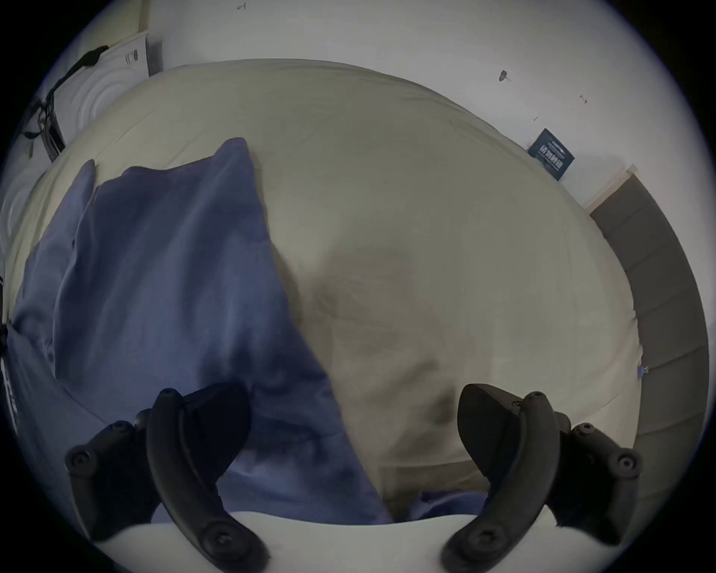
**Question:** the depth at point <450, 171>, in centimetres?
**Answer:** 17 cm.

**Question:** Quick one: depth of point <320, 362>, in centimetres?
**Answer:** 8 cm.

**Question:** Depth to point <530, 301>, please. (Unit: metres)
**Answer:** 0.13 m.

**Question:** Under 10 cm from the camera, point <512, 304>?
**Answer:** No.

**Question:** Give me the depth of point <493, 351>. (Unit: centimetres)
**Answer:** 10 cm.

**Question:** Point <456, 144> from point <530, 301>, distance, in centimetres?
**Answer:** 20 cm.

